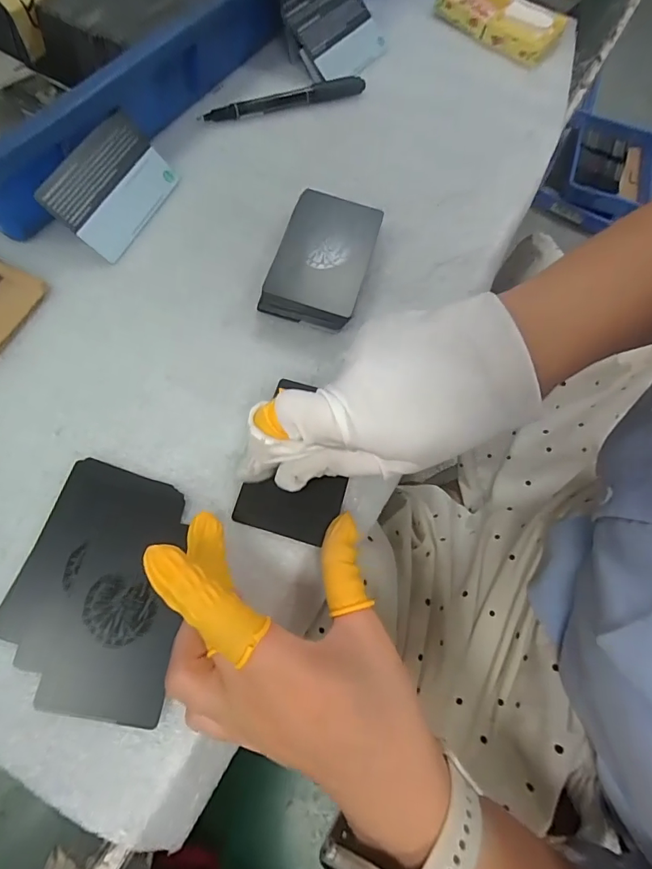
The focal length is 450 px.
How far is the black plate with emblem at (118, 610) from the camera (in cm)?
20.6
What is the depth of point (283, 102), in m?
0.342
